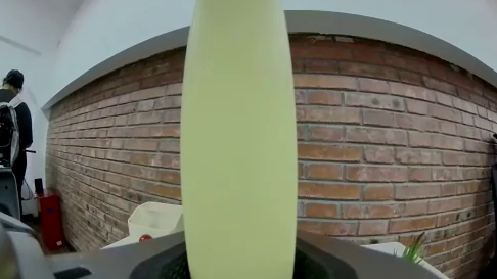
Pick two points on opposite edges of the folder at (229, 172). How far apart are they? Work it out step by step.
True span ≈ 4.7 cm
Endpoints: (181, 172), (297, 172)
Apparent span = 297 − 181 = 116 px
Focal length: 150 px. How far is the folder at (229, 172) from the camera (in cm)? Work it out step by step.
Distance from the camera = focal length × true span ÷ apparent span = 150 × 4.7 ÷ 116 = 6.1 cm
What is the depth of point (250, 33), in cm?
5.9
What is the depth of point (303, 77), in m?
0.455
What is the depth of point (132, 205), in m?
0.585
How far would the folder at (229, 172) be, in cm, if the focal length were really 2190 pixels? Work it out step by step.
Distance from the camera = focal length × true span ÷ apparent span = 2190 × 4.7 ÷ 116 = 88.7 cm
